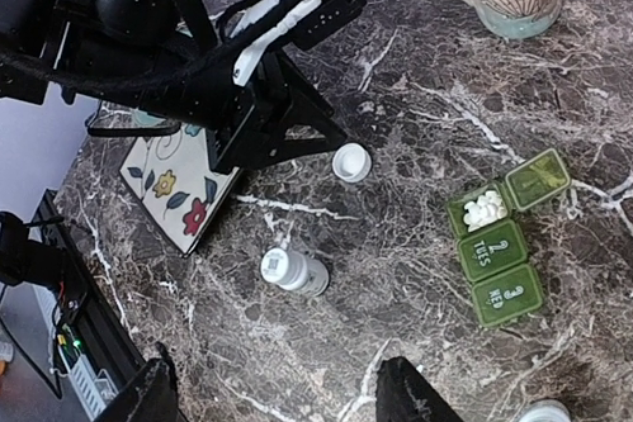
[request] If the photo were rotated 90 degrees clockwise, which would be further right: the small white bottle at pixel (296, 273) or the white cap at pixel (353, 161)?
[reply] the white cap
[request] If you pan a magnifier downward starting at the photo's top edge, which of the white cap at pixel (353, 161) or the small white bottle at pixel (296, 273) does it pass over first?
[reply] the white cap
